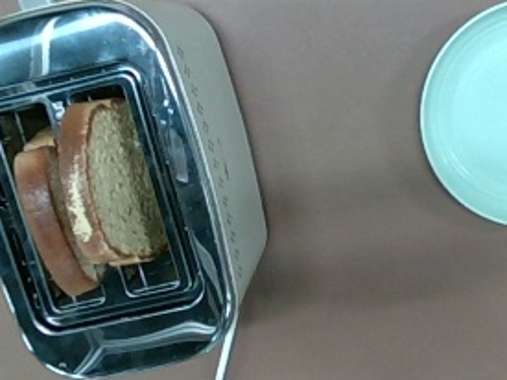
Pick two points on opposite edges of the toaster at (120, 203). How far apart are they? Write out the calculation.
Actual size ≈ 24.6 cm
Edges: (60, 2), (167, 362)
Size in the image = √((167 − 60)² + (362 − 2)²) = 376 px
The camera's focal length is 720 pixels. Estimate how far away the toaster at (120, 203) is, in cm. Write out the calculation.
Depth = focal length × actual size ÷ size in the image = 720 × 24.6 ÷ 376 = 47.1 cm
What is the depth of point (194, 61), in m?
0.513
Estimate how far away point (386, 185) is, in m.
0.646
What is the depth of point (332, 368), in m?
0.682
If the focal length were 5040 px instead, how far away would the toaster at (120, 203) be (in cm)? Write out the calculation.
Depth = focal length × actual size ÷ size in the image = 5040 × 24.6 ÷ 376 = 329.7 cm
